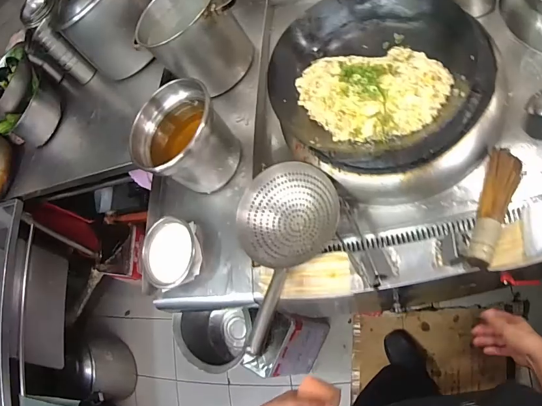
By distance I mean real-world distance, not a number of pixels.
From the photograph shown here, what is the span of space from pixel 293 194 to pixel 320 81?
25.5 cm

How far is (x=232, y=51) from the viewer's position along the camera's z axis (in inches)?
42.37

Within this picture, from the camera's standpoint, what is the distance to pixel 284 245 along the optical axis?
2.898ft

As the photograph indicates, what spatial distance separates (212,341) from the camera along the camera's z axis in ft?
4.280

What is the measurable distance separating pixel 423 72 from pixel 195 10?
0.667 metres

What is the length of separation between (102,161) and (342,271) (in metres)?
0.785

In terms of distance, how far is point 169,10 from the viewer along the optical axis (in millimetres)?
1014

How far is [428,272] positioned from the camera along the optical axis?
69.2 centimetres

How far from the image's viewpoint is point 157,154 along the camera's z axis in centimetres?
99.2

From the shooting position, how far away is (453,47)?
2.151ft

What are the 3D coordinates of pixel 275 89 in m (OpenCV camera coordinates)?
(0.004, -0.232, 0.814)

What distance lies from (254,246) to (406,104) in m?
0.440

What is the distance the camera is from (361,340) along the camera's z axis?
4.776 feet

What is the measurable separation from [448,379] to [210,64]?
1.301 metres

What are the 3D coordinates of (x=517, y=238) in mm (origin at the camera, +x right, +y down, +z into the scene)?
(440, 81, 637)

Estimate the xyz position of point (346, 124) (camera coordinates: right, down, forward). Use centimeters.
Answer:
(14.5, -15.2, 76.2)

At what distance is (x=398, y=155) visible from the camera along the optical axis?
721mm
